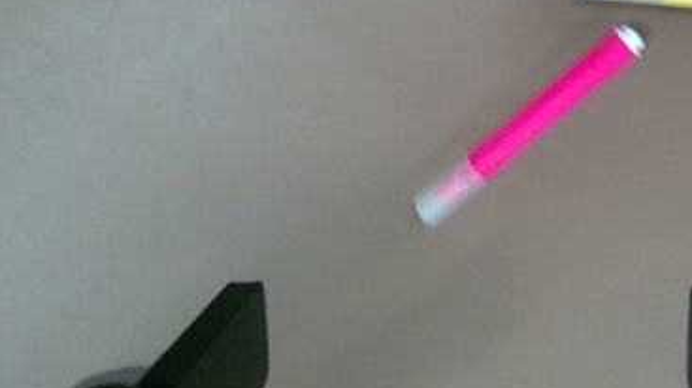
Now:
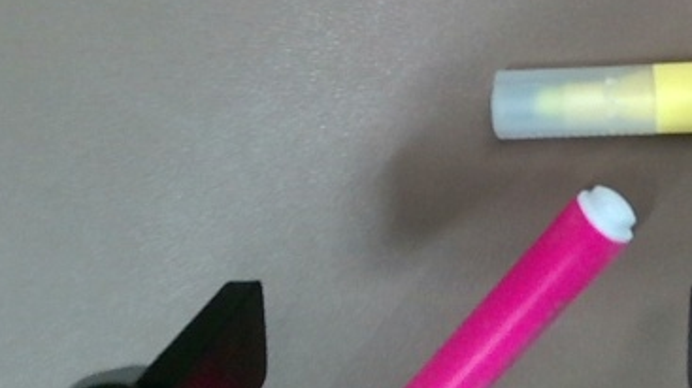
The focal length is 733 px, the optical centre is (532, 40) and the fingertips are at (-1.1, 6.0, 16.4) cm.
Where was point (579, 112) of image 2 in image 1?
out of view
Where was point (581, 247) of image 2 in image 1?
[619, 55]
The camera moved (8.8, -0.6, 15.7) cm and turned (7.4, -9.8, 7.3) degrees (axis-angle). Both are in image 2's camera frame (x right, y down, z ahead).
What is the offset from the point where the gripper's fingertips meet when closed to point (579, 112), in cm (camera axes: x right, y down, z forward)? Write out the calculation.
Match in image 1: out of view, so can't triangulate
Depth by eye ≈ 16.2 cm
Right of the camera = (x - centre x) × depth / focal length = (579 - 532) × 16.2 / 733 = 1.0 cm
Down from the camera = (y - centre y) × depth / focal length = (112 - 40) × 16.2 / 733 = 1.6 cm
Offset = (right, down, depth) - fingertips = (1.0, 1.6, 16.2) - (-1.1, 6.0, 16.4) = (2.1, -4.4, -0.2) cm
Would the fingertips close on that exact spot? no
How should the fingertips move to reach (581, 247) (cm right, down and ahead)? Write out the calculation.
Match in image 1: (619, 55)
Lens distortion: small
With the camera's turn undone = (619, 55) rotated by (-7.4, 9.8, -7.3) degrees = (759, 133)
Disparity in x = 759 - 581 = 178 px
Pixels from centre = 759 - 532 = 227 px
Depth = (focal length × move right - pixels from centre × move ahead) / disparity = (733 × 8.8 - 227 × 15.7) / 178 = (6450.4 - 3563.9) / 178 = 2886.5 / 178 = 16.2 cm
Right of the camera = (x - centre x) × depth / focal length = (581 - 532) × 16.2 / 733 = 1.1 cm
Down from the camera = (y - centre y) × depth / focal length = (247 - 40) × 16.2 / 733 = 4.6 cm
Offset = (right, down, depth) - fingertips = (1.1, 4.6, 16.2) - (-1.1, 6.0, 16.4) = (2.2, -1.4, -0.2) cm
Would the fingertips close on that exact spot? maybe
